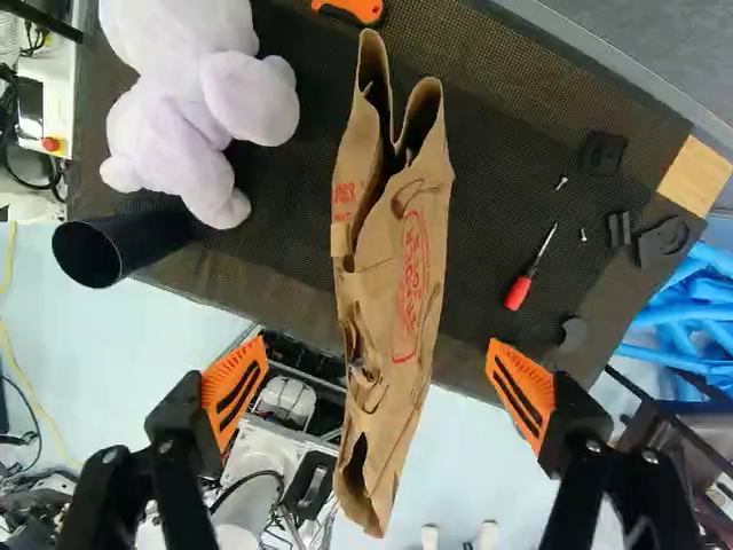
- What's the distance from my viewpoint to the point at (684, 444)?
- 83 centimetres.
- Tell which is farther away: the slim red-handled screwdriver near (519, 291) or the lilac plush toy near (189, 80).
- The slim red-handled screwdriver.
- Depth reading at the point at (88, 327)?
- 125 centimetres.
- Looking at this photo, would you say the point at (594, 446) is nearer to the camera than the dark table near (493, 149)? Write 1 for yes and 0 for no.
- 1
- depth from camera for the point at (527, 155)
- 45 centimetres.
